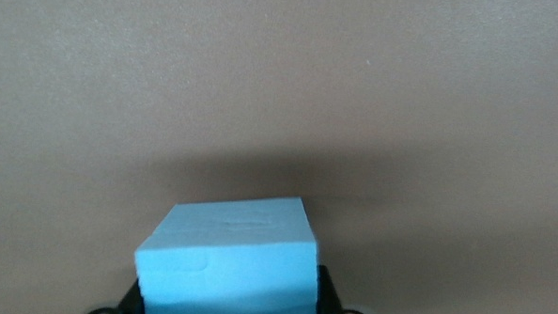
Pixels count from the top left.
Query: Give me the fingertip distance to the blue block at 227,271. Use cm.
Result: 4.9
